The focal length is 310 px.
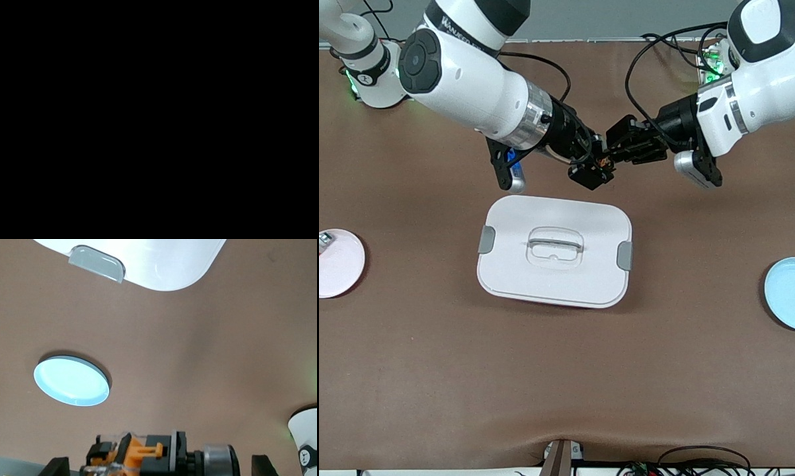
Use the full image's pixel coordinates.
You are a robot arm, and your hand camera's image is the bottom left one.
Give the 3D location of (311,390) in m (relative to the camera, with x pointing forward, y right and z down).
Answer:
(0.715, 0.366, 0.080)

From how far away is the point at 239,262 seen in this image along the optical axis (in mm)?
499

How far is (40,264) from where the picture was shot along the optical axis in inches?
21.92

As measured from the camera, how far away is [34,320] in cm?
65.9

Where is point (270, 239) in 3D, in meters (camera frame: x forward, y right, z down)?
(0.463, 0.174, -0.184)

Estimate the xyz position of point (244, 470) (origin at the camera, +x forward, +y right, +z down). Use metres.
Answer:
(1.073, 0.305, 0.397)

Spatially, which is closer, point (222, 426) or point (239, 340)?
point (239, 340)

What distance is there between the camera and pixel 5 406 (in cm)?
93.9

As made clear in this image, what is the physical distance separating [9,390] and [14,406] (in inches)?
3.31

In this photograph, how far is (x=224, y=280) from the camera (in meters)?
0.527

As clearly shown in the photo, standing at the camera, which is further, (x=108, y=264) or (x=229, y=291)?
(x=229, y=291)

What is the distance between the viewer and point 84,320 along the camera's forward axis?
0.642m

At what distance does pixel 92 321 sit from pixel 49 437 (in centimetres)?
58.3

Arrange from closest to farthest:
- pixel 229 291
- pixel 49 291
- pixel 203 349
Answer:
pixel 229 291
pixel 49 291
pixel 203 349

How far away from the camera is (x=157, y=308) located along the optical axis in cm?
59.3

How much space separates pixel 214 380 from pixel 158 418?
0.234m

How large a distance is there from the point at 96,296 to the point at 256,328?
1.038 ft

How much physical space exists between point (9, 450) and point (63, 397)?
501mm

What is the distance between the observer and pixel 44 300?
2.023ft

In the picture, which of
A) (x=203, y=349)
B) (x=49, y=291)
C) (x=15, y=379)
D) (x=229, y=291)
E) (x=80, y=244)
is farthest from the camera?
(x=15, y=379)

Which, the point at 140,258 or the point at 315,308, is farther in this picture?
the point at 315,308

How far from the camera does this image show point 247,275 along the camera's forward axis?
1.683 ft

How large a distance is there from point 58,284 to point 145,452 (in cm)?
44.0
